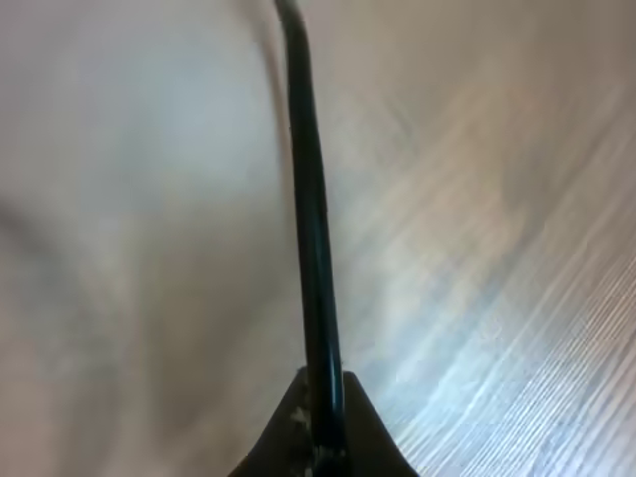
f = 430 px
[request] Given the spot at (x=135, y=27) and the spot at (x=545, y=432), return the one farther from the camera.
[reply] the spot at (x=545, y=432)
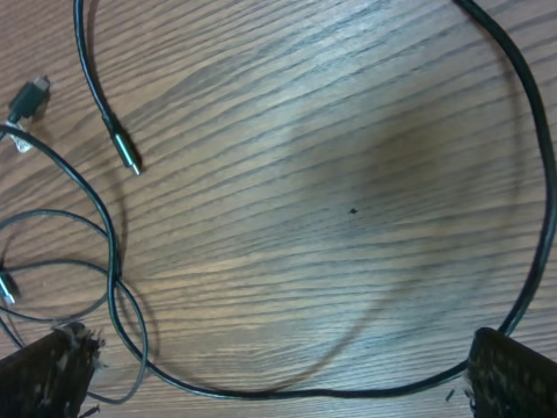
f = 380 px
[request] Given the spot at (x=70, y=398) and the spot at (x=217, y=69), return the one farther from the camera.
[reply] the spot at (x=217, y=69)
